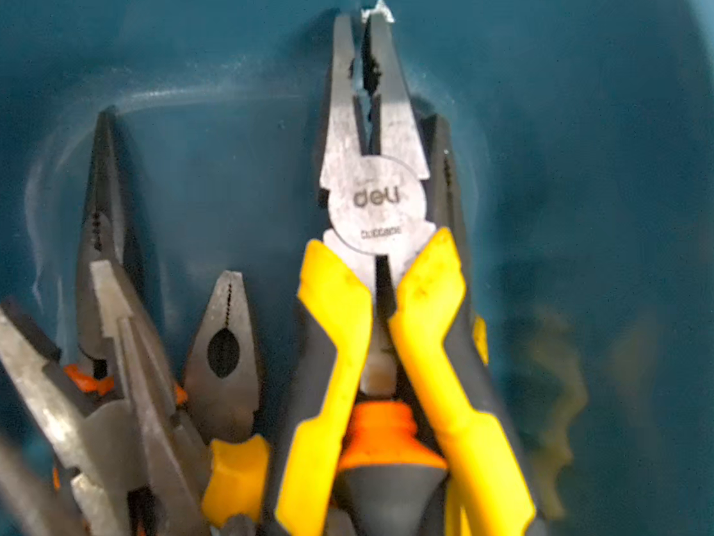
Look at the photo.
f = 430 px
In this image, the depth of pixel (371, 308) is roughly 9.0 cm.
Seen from the camera, pixel (575, 270) lies at a depth of 11.6 cm.
The photo places pixel (232, 137) at a depth of 12.6 cm.
As the crow flies, pixel (247, 208) to pixel (282, 183) is 1.3 cm.
